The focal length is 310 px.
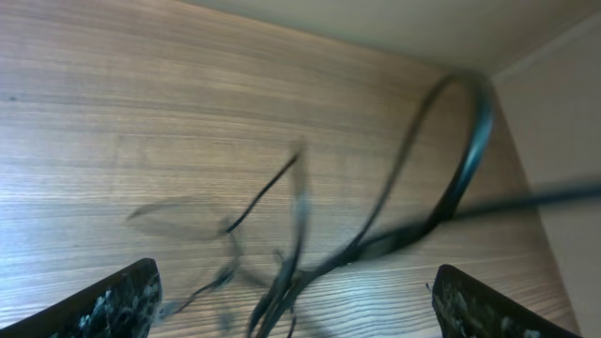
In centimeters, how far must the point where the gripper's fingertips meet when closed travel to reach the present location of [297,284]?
40.6

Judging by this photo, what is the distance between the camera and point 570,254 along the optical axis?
2.413ft

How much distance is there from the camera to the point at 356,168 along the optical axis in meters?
0.599

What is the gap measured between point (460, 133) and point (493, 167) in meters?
0.125

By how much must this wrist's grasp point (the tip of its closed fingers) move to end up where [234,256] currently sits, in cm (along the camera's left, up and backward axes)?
(9.8, -9.5, -35.5)

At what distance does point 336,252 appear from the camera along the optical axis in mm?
521

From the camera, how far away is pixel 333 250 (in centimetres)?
52.0

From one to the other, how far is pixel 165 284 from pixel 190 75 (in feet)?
1.105

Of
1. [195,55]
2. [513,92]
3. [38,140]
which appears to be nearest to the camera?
[38,140]

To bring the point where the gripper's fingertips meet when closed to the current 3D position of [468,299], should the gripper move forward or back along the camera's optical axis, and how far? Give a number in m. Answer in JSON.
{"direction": "back", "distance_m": 0.018}

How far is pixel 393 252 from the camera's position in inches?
22.39

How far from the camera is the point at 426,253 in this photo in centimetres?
59.9

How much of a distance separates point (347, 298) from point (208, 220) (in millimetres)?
260

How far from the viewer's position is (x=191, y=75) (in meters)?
0.522

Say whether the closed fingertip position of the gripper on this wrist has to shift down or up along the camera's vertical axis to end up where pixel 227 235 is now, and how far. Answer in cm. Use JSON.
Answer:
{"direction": "down", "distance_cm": 6.5}

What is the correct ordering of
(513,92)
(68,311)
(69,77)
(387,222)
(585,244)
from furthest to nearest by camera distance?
(513,92)
(585,244)
(387,222)
(69,77)
(68,311)

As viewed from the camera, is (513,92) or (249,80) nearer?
(249,80)

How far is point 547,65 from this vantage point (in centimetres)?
79.7

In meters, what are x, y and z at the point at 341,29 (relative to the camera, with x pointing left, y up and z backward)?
(-0.092, 0.320, -0.692)

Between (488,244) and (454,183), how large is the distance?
154mm

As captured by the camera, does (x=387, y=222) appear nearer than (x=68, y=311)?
No

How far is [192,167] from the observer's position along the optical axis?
47.0 cm

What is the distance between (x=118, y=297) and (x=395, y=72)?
78.1cm

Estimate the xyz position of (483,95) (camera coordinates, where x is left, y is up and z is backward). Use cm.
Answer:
(-52.9, 21.6, -87.9)

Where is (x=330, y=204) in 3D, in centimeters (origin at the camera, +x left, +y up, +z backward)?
(-5.2, -6.2, -54.8)

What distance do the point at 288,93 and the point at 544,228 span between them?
74.8 cm
